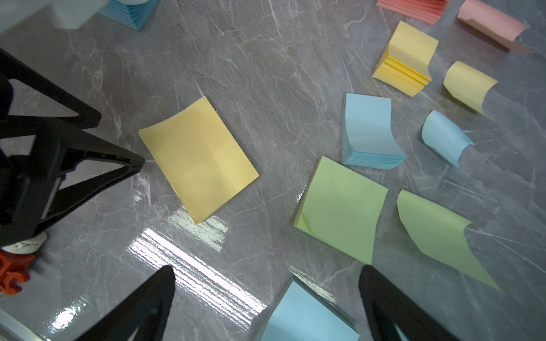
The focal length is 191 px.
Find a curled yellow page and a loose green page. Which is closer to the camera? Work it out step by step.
Curled yellow page: pixel (470, 84), depth ≈ 22.8 cm
Loose green page: pixel (443, 237), depth ≈ 19.8 cm
Comparison: 19.8 < 22.8
Answer: loose green page
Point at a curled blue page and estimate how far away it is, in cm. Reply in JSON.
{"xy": [444, 136], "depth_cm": 21.8}
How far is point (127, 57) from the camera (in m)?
0.224
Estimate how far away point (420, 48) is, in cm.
22.8
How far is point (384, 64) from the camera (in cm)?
21.1
